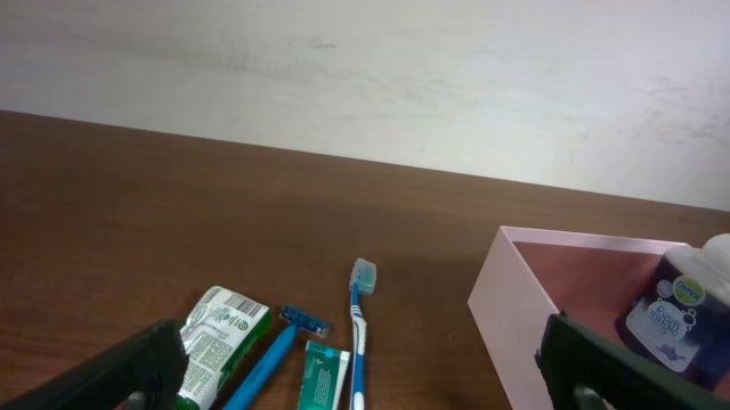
Calculate the gripper-frame translation, excluding approach, that aligns the gripper with the toothpaste tube @ (325, 368).
Left 2.9 cm, then down 14.9 cm.
Is it a move to the right to line the TCP up with the green packet @ (229, 319)?
No.
Left or right of the gripper: the blue razor @ (302, 320)?
Left.
Give the along-axis distance from the fingertip plane to the blue razor @ (302, 320).
~15.7 cm.
If the hand keeps moving straight where it points, how far until the fingertips are level with the green packet @ (229, 319)?
~12.9 cm.
How far must the end effector move forward until its tips are level with the toothbrush @ (363, 275)?
~22.0 cm.
With 30 cm more along my pointing direction, would I still be short of the toothpaste tube @ (325, 368)?
No.
